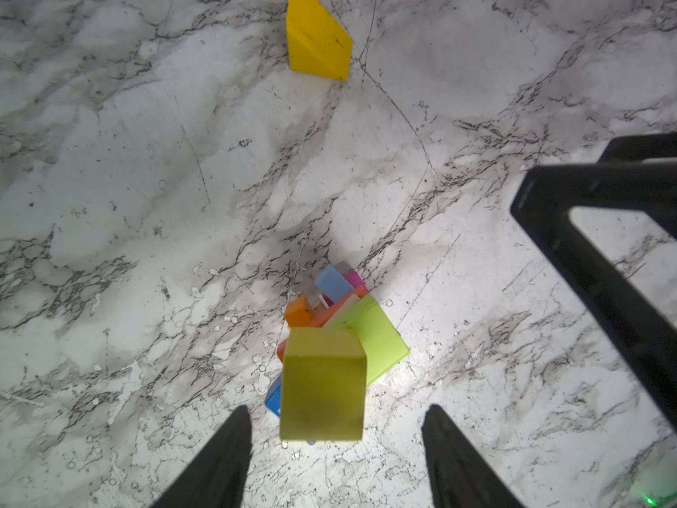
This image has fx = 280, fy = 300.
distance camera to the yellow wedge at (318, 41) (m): 0.184
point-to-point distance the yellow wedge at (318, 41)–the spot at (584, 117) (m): 0.215
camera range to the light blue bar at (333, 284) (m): 0.172
